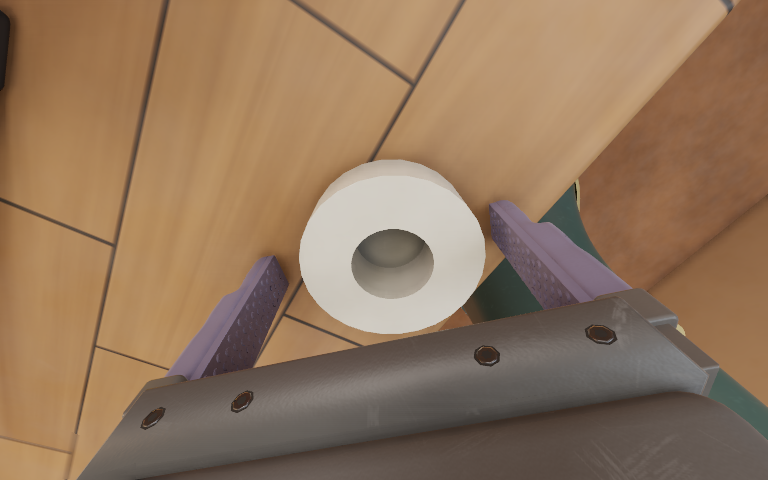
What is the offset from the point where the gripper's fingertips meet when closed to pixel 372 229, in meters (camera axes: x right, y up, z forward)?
(-0.004, 0.008, -0.033)

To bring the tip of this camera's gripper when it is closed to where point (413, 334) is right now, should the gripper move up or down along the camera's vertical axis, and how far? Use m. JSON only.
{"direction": "down", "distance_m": 0.055}

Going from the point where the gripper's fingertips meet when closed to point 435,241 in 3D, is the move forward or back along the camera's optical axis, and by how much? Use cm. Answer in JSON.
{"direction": "back", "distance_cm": 3.0}

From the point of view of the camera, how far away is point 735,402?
335 millimetres

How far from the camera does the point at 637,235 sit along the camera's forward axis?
1.07 metres

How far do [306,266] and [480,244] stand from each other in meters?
0.07

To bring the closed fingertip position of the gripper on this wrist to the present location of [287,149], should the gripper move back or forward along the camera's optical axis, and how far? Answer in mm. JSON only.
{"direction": "back", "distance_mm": 24}

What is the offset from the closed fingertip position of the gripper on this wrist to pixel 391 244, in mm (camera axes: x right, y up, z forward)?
(5, 1, 0)

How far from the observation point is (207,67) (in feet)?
0.38

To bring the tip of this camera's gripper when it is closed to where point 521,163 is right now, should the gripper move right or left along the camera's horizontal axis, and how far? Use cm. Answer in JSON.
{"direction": "right", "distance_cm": 6.3}

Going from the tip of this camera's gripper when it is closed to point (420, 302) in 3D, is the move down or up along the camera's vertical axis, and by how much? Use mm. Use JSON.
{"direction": "down", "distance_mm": 26}

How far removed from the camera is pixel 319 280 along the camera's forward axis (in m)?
0.13

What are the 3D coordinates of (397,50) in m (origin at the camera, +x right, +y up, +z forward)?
(0.005, 0.072, 0.113)

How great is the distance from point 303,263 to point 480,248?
0.07 metres

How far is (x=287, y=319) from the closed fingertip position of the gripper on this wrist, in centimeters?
7.5

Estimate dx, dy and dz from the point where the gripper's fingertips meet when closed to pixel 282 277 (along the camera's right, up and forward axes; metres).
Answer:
(-0.052, -0.016, 0.002)

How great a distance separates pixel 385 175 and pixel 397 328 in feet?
0.25

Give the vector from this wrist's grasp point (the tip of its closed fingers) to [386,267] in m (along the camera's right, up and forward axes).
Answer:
(0.002, -0.012, 0.006)

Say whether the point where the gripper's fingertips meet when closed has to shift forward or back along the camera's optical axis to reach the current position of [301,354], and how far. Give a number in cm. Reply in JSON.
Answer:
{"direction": "forward", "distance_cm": 3.6}

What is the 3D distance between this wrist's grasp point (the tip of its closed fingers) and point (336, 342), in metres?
0.07
